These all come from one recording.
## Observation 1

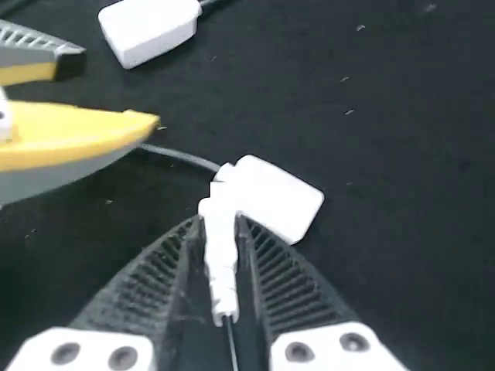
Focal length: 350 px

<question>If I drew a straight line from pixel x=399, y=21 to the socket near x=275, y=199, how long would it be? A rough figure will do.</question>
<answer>16 cm</answer>
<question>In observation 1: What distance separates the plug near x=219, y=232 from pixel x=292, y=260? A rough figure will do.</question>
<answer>3 cm</answer>
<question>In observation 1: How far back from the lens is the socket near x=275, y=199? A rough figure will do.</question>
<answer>19 cm</answer>
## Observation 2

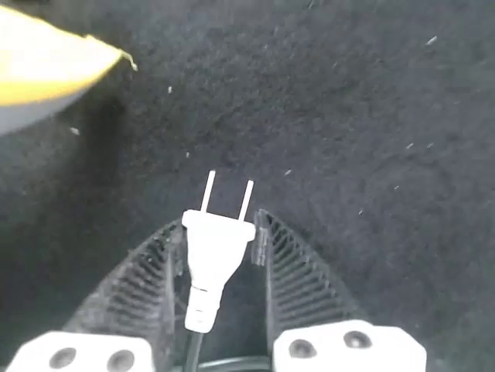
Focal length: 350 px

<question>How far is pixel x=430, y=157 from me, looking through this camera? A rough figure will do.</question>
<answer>15 cm</answer>
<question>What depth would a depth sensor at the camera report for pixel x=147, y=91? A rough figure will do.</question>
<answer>14 cm</answer>
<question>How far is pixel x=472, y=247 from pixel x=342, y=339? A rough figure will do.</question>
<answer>12 cm</answer>
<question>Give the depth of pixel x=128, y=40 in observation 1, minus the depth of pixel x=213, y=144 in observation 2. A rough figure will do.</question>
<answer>5 cm</answer>
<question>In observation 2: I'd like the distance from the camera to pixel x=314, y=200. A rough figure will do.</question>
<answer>15 cm</answer>
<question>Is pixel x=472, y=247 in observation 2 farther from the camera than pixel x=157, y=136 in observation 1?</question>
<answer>no</answer>
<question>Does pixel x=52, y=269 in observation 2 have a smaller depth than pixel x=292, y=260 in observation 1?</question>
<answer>no</answer>
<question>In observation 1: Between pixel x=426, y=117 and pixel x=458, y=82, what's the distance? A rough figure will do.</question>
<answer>4 cm</answer>
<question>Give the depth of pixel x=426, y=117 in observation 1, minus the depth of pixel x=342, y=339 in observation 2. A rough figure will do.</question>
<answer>15 cm</answer>
